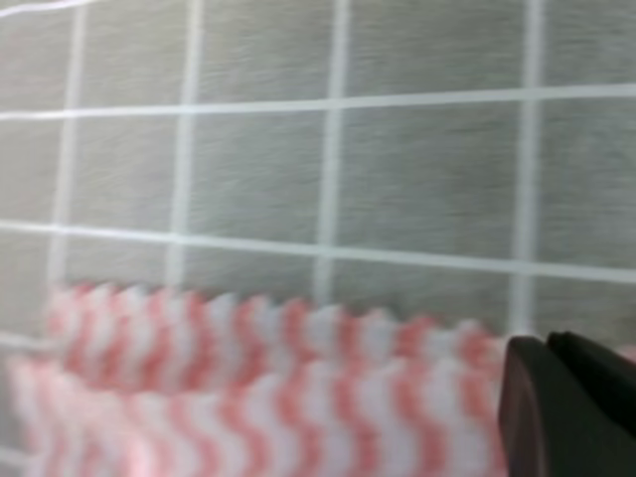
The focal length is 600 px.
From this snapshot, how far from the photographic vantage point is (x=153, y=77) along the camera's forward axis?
0.191 m

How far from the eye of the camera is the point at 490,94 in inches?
5.62

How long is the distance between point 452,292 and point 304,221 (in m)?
0.044

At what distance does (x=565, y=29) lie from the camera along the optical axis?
0.136 metres

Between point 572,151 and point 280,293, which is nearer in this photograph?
point 572,151

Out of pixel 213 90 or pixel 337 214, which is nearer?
pixel 337 214

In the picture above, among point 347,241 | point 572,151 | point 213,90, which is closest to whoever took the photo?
point 572,151

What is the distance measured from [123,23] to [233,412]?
5.09 inches

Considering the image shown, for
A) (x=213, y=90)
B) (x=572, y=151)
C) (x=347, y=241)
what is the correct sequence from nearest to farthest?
(x=572, y=151) < (x=347, y=241) < (x=213, y=90)

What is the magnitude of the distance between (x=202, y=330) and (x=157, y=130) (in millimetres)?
64

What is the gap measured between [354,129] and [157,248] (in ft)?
0.231

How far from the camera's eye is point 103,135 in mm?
198

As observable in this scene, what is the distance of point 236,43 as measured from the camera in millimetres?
178

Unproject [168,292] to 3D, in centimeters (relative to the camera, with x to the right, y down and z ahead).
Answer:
(-4.1, 1.1, 18.0)

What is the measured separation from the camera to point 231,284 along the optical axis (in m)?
0.170

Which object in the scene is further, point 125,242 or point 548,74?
point 125,242

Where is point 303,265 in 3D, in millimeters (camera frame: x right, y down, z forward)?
(-1, 3, 161)

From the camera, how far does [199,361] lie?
17.2cm

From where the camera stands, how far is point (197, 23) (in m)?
0.185

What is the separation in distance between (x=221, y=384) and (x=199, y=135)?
0.239 ft

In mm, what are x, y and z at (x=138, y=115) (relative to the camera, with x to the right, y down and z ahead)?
(-53, -44, 192)

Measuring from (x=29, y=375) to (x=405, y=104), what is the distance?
0.490 feet

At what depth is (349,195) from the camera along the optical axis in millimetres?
157
